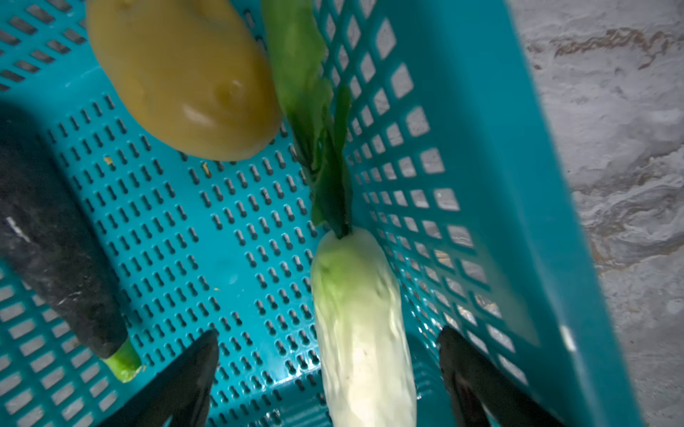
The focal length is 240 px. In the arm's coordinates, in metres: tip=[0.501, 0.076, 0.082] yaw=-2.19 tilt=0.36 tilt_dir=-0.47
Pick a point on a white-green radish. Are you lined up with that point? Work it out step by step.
White-green radish: pixel (362, 333)
Going straight down, the gripper lands at: (330, 309)
Gap right in the picture ~ 0.015 m
Gap up in the picture ~ -0.011 m
Picture right, in the arm's axes = (cos(yaw), sin(yaw)) = (cos(-2.19), sin(-2.19)) = (-0.580, -0.814)
Picture up, in the arm's axes = (-sin(yaw), cos(yaw)) = (0.814, -0.580)
Move = gap right * picture right + gap up * picture up = 0.015 * (-0.580, -0.814) + (-0.011) * (0.814, -0.580) = (-0.018, -0.006) m
Target = tip + move = (0.501, 0.076) + (-0.018, -0.006) = (0.483, 0.070) m
Length of the move = sqrt((-0.018)**2 + (-0.006)**2) = 0.019 m
Lined up (within 0.02 m)? 0.019 < 0.02, so yes
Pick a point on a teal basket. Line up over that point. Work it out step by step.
Teal basket: pixel (481, 148)
Going straight down, the gripper lands at: (330, 309)
Gap right in the picture ~ 0.034 m
Gap up in the picture ~ 0.066 m
Picture right, in the arm's axes = (cos(yaw), sin(yaw)) = (cos(-2.19), sin(-2.19)) = (-0.580, -0.814)
Picture up, in the arm's axes = (-sin(yaw), cos(yaw)) = (0.814, -0.580)
Move = gap right * picture right + gap up * picture up = 0.034 * (-0.580, -0.814) + 0.066 * (0.814, -0.580) = (0.034, -0.066) m
Target = tip + move = (0.501, 0.076) + (0.034, -0.066) = (0.535, 0.010) m
Length of the move = sqrt(0.034**2 + (-0.066)**2) = 0.074 m
Already lined up (within 0.02 m)? 0.074 >= 0.02, so no
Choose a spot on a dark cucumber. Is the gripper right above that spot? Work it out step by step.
Dark cucumber: pixel (56, 258)
Going straight down, the gripper lands at: (330, 309)
Gap right in the picture ~ -0.157 m
Gap up in the picture ~ 0.019 m
Picture right, in the arm's axes = (cos(yaw), sin(yaw)) = (cos(-2.19), sin(-2.19)) = (-0.580, -0.814)
Picture up, in the arm's axes = (-sin(yaw), cos(yaw)) = (0.814, -0.580)
Move = gap right * picture right + gap up * picture up = -0.157 * (-0.580, -0.814) + 0.019 * (0.814, -0.580) = (0.107, 0.117) m
Target = tip + move = (0.501, 0.076) + (0.107, 0.117) = (0.608, 0.193) m
Length of the move = sqrt(0.107**2 + 0.117**2) = 0.159 m
Lined up (within 0.02 m)? 0.159 >= 0.02, so no
